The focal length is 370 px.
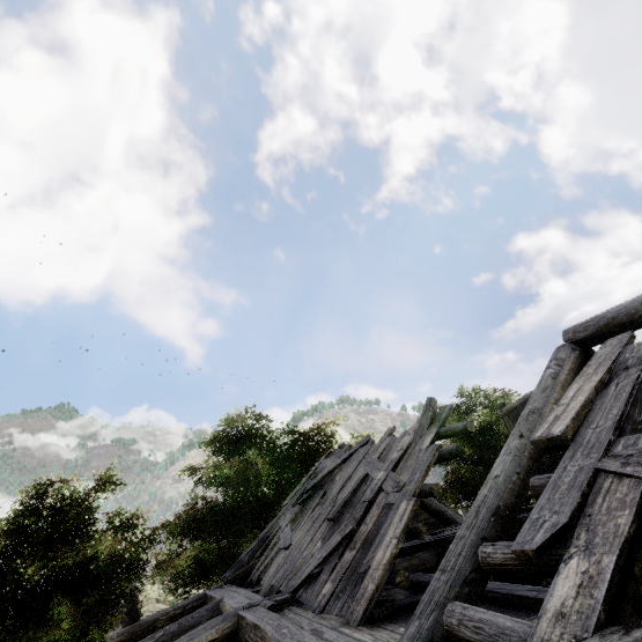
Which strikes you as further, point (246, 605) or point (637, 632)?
point (246, 605)

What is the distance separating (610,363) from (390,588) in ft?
16.9

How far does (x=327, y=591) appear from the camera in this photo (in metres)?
6.17

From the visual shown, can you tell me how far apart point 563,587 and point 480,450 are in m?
25.6

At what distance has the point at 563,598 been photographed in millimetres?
2232

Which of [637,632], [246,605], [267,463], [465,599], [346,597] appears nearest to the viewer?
[637,632]

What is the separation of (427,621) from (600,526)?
5.96 feet

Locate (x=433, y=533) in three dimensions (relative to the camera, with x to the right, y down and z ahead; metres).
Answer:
(2.73, 5.19, 9.11)

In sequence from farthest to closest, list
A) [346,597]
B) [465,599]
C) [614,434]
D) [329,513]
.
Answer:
[329,513], [346,597], [465,599], [614,434]

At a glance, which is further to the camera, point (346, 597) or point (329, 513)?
point (329, 513)

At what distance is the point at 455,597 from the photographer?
3.48 meters

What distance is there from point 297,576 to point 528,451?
5282mm

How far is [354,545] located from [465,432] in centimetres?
288

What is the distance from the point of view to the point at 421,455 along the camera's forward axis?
7.32m

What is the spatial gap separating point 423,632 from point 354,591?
8.91ft

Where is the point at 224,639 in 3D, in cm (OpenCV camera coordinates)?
(-161, 536, 635)

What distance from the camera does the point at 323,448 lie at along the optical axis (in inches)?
699

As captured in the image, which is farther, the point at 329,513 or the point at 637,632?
the point at 329,513

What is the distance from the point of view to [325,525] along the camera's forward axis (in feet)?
27.8

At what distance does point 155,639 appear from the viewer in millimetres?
7704

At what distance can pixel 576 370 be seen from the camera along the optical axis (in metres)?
5.66

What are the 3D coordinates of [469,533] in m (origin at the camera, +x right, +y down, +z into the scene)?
(1.55, 2.24, 3.92)

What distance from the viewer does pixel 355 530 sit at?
6.87 metres
